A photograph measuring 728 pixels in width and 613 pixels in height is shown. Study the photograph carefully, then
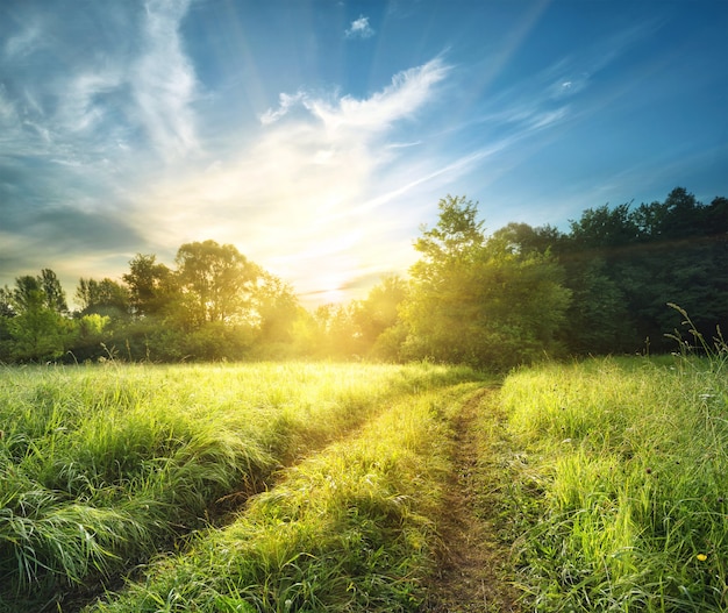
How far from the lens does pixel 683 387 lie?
4.41 metres

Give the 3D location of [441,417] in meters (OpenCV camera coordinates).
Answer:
(1.70, 2.42, 6.83)

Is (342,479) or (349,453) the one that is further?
(349,453)

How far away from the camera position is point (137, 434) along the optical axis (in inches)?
154

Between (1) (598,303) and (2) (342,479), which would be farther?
(1) (598,303)

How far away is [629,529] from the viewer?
238cm

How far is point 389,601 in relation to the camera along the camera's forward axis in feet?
7.21

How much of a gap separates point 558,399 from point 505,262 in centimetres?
1649

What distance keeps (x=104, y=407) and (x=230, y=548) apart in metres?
3.32

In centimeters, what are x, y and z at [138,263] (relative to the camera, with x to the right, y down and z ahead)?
(-2345, -448, 3247)

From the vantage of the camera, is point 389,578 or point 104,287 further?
point 104,287

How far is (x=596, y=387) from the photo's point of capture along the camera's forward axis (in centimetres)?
595

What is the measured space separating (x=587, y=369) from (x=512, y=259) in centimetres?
1204

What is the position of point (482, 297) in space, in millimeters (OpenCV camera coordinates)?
(7536, -594, 19891)

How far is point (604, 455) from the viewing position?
3725mm

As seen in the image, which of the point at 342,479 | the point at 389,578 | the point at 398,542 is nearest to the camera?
the point at 389,578

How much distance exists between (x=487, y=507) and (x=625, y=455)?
187cm

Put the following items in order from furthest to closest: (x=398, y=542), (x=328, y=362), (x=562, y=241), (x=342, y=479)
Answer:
(x=562, y=241) > (x=328, y=362) > (x=342, y=479) > (x=398, y=542)

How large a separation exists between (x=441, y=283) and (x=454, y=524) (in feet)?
59.7

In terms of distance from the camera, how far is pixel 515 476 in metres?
3.93

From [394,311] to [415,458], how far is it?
3169cm

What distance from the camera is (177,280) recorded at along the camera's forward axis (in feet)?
107

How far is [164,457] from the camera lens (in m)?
3.88
